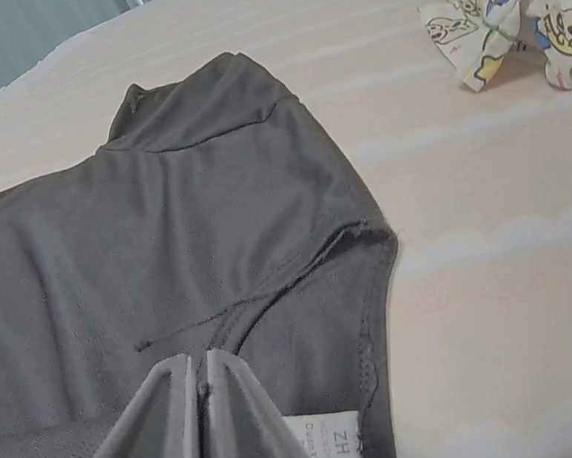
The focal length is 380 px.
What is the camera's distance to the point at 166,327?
0.557 ft

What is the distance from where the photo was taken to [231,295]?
0.17 m

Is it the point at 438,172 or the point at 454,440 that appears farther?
the point at 438,172

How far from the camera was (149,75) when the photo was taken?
45.4 cm

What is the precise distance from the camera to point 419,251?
0.17 metres

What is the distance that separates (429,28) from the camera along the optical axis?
28.4cm

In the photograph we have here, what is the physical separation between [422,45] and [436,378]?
24.8cm

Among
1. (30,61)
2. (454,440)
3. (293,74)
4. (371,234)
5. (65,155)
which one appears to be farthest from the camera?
(30,61)

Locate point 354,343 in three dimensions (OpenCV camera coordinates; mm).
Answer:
(26, 42, 145)

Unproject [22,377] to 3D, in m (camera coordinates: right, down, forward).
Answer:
(-0.129, 0.083, 0.164)

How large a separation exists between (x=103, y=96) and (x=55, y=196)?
0.801 feet

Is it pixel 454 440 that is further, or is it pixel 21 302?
pixel 21 302

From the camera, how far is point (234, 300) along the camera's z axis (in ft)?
0.56

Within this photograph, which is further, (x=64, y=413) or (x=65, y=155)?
(x=65, y=155)

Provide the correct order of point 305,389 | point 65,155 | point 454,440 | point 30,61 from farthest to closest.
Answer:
point 30,61 → point 65,155 → point 305,389 → point 454,440

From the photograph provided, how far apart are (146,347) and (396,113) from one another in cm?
19.2

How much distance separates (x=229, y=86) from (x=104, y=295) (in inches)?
7.22

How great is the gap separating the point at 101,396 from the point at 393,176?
171 mm

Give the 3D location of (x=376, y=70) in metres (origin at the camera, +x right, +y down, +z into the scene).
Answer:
(0.071, -0.114, 0.274)

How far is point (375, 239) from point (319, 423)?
3.13 inches

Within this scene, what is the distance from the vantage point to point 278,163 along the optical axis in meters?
0.23

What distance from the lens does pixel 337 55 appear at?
0.31 meters

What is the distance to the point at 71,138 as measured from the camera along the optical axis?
1.275 ft
